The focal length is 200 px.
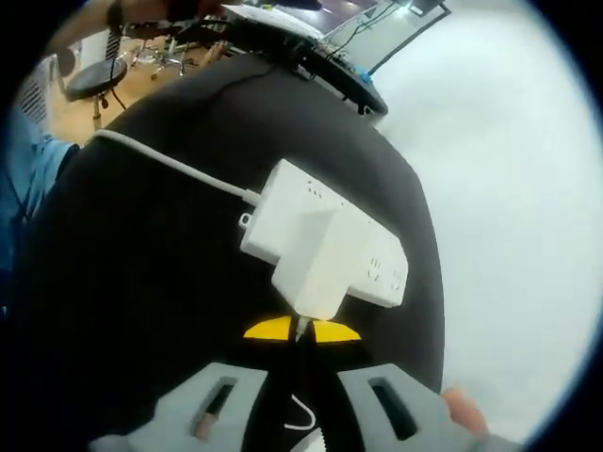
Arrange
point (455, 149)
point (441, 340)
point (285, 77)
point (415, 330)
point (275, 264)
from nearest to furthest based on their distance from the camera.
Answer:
point (275, 264), point (415, 330), point (441, 340), point (285, 77), point (455, 149)

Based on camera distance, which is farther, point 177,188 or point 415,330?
point 415,330

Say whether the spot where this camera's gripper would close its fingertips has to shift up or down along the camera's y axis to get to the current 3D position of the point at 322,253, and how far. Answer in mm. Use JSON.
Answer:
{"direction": "up", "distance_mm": 41}

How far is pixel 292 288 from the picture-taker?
117mm

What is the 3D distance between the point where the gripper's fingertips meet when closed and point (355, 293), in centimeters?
8.0

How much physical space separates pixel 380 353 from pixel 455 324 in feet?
1.00

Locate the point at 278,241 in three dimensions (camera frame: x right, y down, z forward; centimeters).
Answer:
(-1.9, 1.1, 15.4)

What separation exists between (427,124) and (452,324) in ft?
2.71

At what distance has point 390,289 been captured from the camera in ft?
0.69

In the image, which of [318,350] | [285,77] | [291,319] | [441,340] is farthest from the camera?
[285,77]

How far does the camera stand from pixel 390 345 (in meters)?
0.21

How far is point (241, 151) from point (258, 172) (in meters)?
0.03

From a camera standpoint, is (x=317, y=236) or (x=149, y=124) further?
(x=149, y=124)

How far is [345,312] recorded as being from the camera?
0.20m

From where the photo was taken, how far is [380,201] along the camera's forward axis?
0.35 metres

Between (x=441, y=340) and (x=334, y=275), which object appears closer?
(x=334, y=275)

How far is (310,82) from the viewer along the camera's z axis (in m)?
0.45

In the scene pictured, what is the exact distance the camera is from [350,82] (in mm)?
955

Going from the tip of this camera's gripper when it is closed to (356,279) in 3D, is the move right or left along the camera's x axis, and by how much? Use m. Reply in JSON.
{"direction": "right", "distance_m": 0.041}

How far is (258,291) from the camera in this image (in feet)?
0.51

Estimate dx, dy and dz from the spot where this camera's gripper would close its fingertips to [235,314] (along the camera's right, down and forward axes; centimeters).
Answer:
(-6.4, 1.2, 0.9)

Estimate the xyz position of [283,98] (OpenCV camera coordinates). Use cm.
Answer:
(-3.7, -24.0, 31.2)

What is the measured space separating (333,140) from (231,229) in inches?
10.49

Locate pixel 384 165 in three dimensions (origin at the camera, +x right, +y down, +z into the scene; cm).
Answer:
(20.5, -15.7, 45.2)

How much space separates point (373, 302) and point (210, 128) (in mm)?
280

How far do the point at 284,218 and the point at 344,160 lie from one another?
0.22 meters

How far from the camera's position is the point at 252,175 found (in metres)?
0.20
